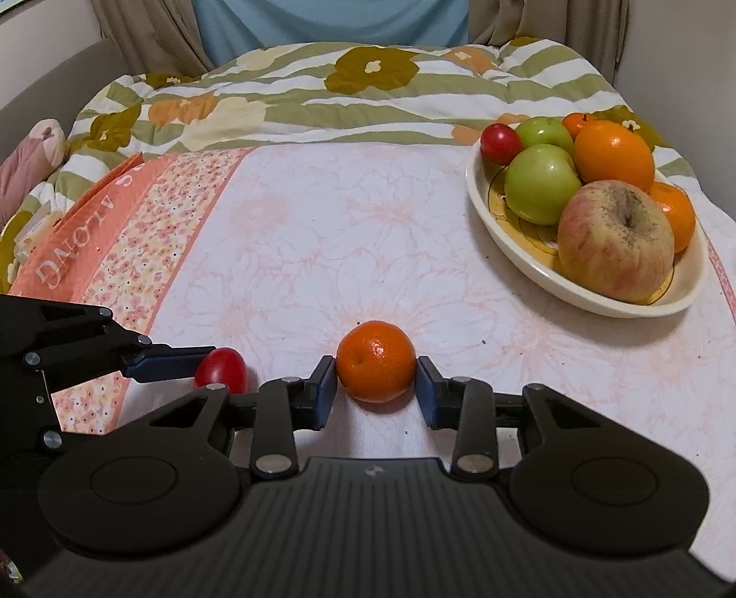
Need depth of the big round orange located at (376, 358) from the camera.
About 0.133 meters from the camera.
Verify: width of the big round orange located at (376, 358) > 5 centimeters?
no
